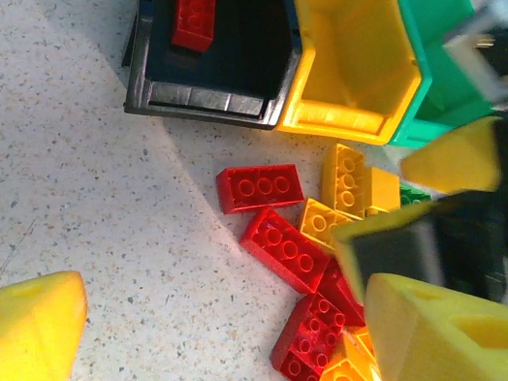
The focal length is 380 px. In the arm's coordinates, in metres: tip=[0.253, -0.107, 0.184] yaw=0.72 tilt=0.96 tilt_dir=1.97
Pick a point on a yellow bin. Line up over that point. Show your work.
Yellow bin: at (340, 121)
Spot straight below the gripper: (111, 308)
Offset right in the picture ~ 0.167 m
Offset up in the picture ~ 0.153 m
Picture right, in the arm's axes = (cos(yaw), sin(yaw)) = (cos(0.72), sin(0.72)) = (0.752, 0.659)
Picture up, in the arm's axes = (-sin(yaw), cos(yaw)) = (-0.659, 0.752)
Move = offset right * picture right + offset up * picture up = 0.167 * (0.752, 0.659) + 0.153 * (-0.659, 0.752) = (0.025, 0.225) m
Target = tip + move = (0.253, -0.107) + (0.025, 0.225) = (0.278, 0.118) m
Distance to move = sqrt(0.025**2 + 0.225**2) = 0.226 m
Lined up before moving (within 0.02 m)? 0.226 >= 0.02, so no
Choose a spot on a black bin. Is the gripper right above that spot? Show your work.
Black bin: at (200, 101)
Spot straight below the gripper: (111, 308)
Offset right in the picture ~ 0.040 m
Offset up in the picture ~ 0.142 m
Picture right, in the arm's axes = (cos(yaw), sin(yaw)) = (cos(0.72), sin(0.72)) = (0.752, 0.659)
Picture up, in the arm's axes = (-sin(yaw), cos(yaw)) = (-0.659, 0.752)
Move = offset right * picture right + offset up * picture up = 0.040 * (0.752, 0.659) + 0.142 * (-0.659, 0.752) = (-0.063, 0.133) m
Target = tip + move = (0.253, -0.107) + (-0.063, 0.133) = (0.190, 0.026) m
Distance to move = sqrt((-0.063)**2 + 0.133**2) = 0.147 m
Lined up (within 0.02 m)? 0.147 >= 0.02, so no
